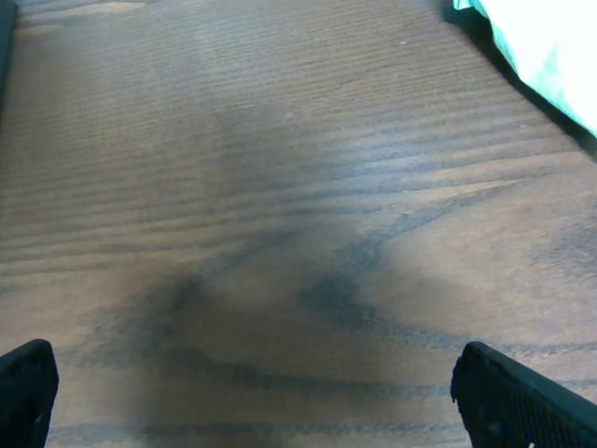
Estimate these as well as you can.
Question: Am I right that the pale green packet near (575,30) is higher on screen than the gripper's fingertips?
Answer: Yes.

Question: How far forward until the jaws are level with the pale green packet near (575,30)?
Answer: Estimated 12.7 cm.

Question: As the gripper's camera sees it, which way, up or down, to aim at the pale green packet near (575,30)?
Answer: Move up in the image.

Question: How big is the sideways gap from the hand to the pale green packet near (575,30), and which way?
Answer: It's 14.2 cm right.

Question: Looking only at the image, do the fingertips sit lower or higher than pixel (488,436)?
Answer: In the image, the fingertips appear higher than pixel (488,436).

